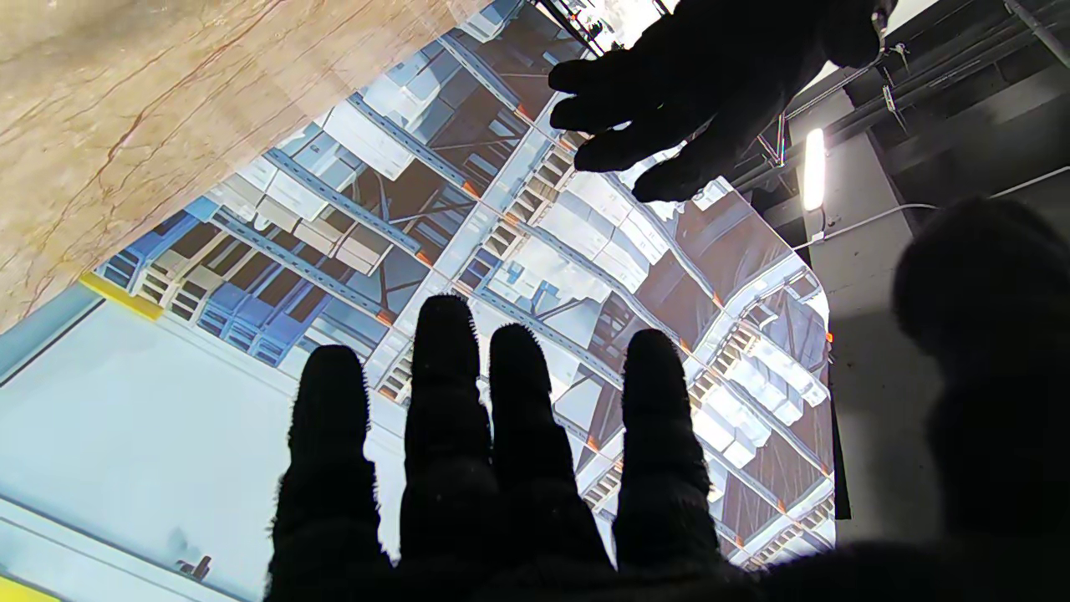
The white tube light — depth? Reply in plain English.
From where the picture was taken, the white tube light is about 359.8 cm away.
